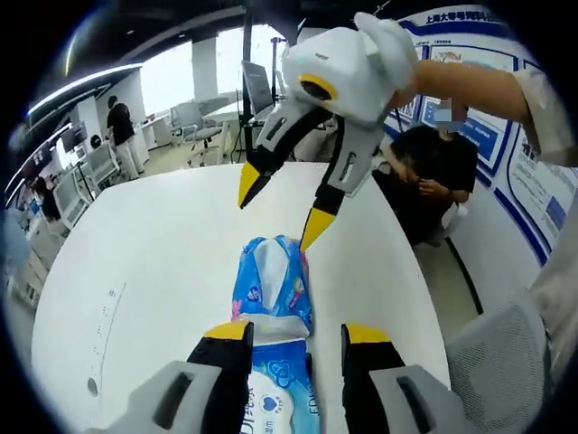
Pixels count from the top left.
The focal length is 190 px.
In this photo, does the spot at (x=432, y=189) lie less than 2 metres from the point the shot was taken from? Yep.
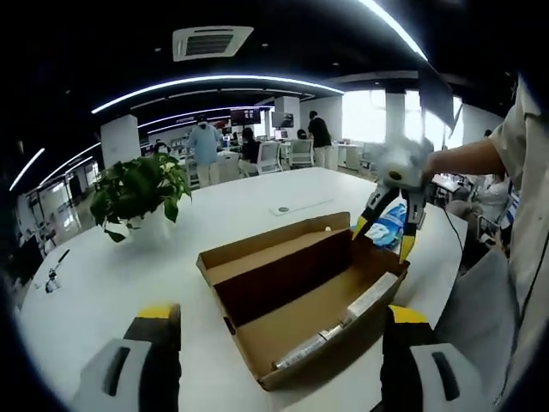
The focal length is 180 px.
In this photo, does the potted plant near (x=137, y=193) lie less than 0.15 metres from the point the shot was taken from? Nope.
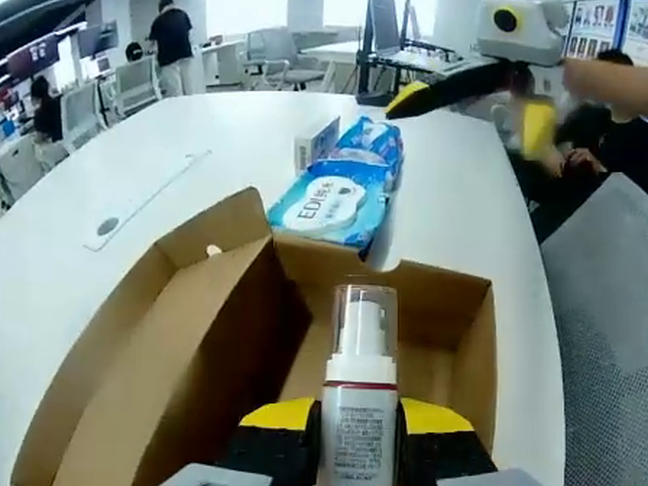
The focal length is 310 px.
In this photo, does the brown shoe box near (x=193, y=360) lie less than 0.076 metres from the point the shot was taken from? Nope.
